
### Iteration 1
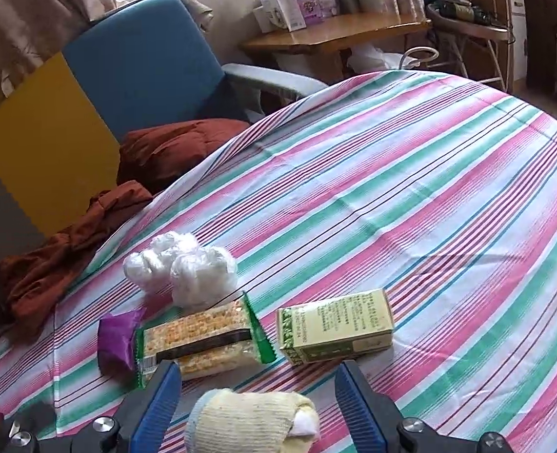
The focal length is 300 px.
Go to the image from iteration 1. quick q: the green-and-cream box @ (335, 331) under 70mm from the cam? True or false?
false
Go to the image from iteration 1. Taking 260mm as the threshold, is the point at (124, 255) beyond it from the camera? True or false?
true

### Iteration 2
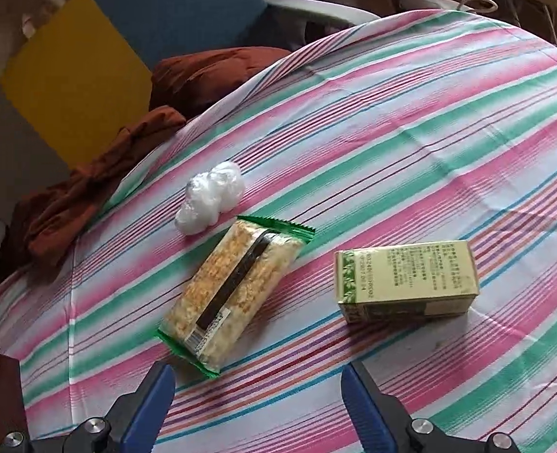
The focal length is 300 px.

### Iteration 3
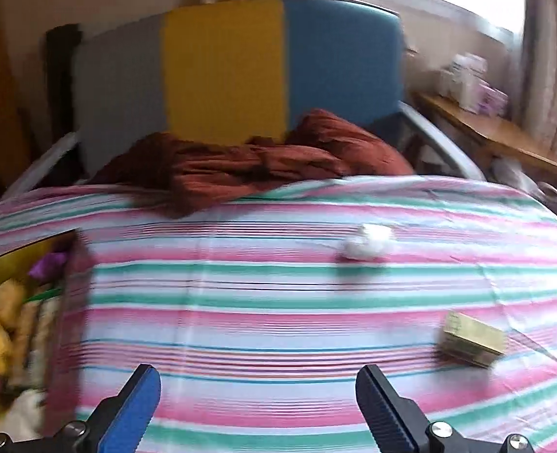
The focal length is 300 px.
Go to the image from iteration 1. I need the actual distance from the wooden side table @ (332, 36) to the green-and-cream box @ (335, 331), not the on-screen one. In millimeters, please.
approx 834mm
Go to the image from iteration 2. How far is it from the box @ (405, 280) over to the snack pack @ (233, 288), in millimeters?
The distance is about 99mm.

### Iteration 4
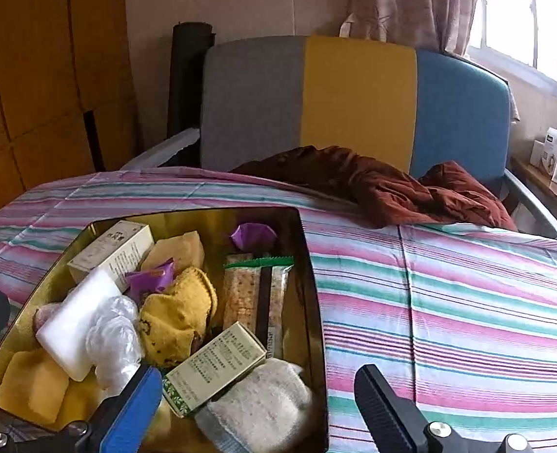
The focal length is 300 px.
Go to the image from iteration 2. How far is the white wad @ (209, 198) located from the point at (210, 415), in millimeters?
My estimate is 152mm.
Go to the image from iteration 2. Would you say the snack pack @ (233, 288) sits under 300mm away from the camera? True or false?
true
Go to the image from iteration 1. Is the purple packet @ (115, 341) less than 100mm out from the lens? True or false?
false
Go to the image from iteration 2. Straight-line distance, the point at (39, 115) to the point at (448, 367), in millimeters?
Best guess: 1024mm.
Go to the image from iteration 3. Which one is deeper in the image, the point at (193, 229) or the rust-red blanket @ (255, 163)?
The rust-red blanket @ (255, 163) lies farther out.
